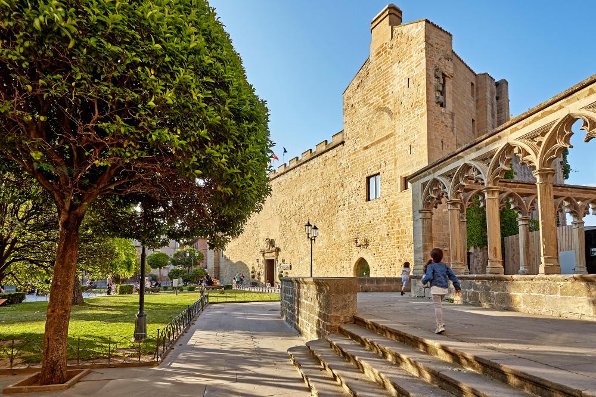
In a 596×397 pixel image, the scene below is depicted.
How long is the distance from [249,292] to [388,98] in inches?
603

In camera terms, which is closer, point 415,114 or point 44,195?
point 44,195

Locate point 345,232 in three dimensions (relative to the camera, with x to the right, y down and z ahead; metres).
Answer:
(2.69, 1.91, 22.00)

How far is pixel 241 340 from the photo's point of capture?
27.5 ft

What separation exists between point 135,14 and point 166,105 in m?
1.06

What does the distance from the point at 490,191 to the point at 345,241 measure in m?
14.0

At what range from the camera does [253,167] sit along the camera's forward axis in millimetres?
6012

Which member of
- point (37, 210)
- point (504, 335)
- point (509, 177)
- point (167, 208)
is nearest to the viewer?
point (504, 335)

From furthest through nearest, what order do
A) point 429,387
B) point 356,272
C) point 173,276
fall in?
point 173,276 > point 356,272 > point 429,387

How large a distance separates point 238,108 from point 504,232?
605 inches

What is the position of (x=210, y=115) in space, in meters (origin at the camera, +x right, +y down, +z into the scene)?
(-1.16, -1.10, 5.17)

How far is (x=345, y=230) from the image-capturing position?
867 inches

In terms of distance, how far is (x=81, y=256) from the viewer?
10875 millimetres

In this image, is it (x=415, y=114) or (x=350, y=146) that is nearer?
(x=415, y=114)

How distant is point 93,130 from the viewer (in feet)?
15.8

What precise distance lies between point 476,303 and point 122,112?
7460 mm

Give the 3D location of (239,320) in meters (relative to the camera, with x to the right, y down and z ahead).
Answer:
(-1.77, 3.70, 11.79)

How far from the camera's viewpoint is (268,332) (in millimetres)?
9406

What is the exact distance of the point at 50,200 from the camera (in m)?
8.34

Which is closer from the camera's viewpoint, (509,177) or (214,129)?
(214,129)

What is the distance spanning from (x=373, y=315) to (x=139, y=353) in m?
3.86

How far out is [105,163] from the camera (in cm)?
471

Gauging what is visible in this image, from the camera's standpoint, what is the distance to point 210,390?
485cm
